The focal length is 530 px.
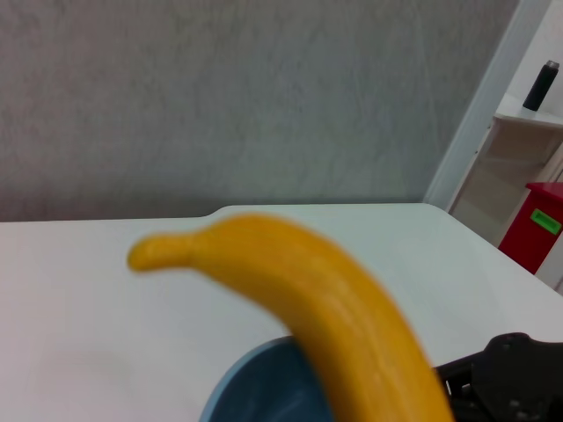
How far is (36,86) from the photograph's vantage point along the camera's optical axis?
1.459 feet

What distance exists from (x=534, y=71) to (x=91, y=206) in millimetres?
2254

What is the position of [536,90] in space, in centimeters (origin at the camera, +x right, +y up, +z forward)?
(106.2, 50.0, 220.7)

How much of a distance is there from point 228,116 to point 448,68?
31.4 centimetres

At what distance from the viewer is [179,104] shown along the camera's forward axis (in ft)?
1.72

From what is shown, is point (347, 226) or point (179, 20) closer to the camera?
point (179, 20)

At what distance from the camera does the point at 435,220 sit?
30.27 inches

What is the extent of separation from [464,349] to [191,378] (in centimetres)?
26.8

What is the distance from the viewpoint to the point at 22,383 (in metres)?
0.32

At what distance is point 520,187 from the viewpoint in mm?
2371

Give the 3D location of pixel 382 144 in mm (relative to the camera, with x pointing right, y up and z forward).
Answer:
(142, 92, 716)

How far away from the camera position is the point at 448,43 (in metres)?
0.67

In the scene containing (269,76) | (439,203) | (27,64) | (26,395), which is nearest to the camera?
(26,395)

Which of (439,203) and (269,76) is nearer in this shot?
(269,76)

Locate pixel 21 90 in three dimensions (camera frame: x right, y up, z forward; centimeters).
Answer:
(-20.7, 10.1, 44.2)

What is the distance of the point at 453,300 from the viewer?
1.897 feet

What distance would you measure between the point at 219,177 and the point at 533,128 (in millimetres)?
1972

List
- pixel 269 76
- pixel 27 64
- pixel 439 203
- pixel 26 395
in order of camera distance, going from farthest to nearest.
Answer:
pixel 439 203
pixel 269 76
pixel 27 64
pixel 26 395

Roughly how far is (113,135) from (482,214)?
7.089ft

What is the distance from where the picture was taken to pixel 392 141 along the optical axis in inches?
28.46

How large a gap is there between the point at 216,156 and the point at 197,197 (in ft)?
0.17

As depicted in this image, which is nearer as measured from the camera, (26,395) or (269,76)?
(26,395)

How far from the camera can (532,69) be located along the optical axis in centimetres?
230.5
